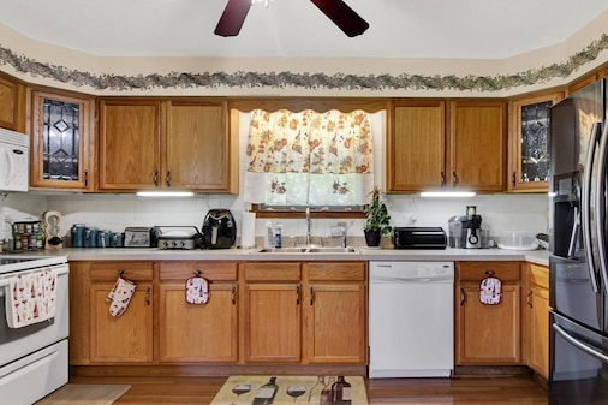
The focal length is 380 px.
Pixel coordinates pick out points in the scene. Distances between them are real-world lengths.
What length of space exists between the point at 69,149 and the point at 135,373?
5.82 ft

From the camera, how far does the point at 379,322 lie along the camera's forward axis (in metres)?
2.66

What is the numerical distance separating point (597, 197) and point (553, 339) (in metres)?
0.85

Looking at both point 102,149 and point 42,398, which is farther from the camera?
point 102,149

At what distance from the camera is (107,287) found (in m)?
2.86

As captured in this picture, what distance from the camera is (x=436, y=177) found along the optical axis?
298 cm

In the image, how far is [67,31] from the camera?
284cm

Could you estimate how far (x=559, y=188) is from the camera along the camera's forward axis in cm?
175

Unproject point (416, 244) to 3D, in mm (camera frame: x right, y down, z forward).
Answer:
(921, 344, 3009)

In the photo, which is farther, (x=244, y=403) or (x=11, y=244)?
(x=11, y=244)

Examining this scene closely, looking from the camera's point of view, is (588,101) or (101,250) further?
(101,250)

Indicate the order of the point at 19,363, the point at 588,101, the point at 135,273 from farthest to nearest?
1. the point at 135,273
2. the point at 19,363
3. the point at 588,101

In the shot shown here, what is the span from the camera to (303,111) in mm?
3129

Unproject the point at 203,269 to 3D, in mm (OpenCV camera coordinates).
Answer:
(-719, 494, 2814)

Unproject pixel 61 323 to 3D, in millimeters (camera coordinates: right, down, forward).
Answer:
(-1656, 842, 2733)

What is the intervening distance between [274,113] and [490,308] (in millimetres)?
2362

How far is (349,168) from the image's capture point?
10.9 feet

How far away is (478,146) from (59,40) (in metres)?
3.25

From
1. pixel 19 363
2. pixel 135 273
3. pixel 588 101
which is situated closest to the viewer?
pixel 588 101

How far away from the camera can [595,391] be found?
4.84 feet

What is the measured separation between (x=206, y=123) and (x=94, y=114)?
868 millimetres

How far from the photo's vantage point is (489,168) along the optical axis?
2949mm

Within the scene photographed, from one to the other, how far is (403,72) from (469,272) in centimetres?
163
